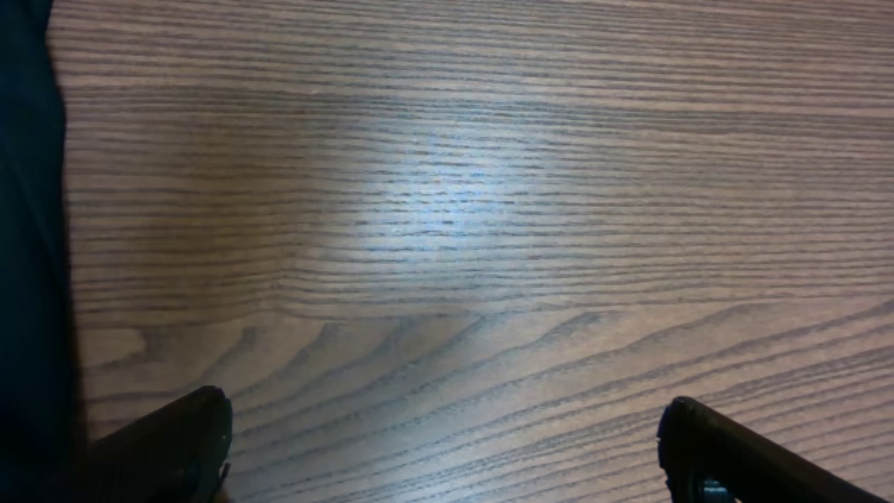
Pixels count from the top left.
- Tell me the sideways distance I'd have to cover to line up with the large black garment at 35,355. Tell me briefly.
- Maybe 5.4 in left.
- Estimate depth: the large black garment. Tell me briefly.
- Somewhere near 5.9 in.
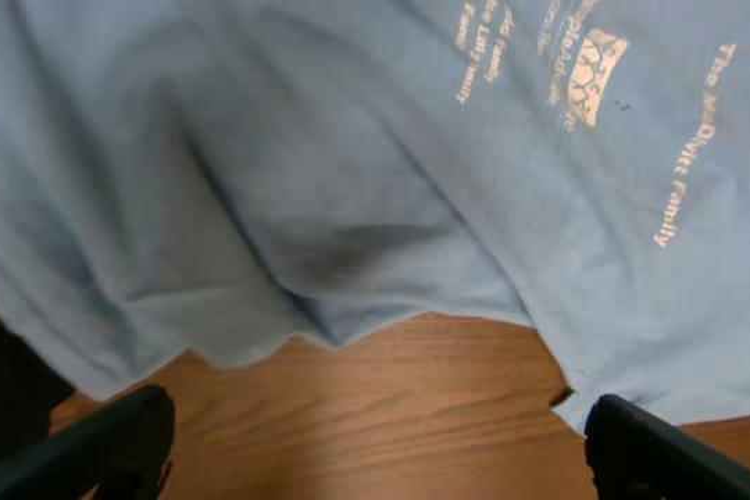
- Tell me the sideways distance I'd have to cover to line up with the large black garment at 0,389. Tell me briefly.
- Maybe 7.8 in left.
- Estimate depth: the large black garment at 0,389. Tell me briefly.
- Somewhere near 9.1 in.
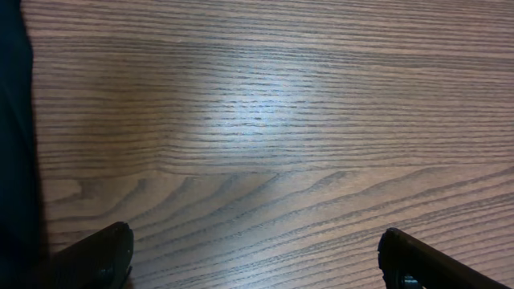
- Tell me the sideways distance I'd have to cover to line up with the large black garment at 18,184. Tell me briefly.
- Maybe 5.4 in left.
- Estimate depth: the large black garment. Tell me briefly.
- Somewhere near 5.9 in.
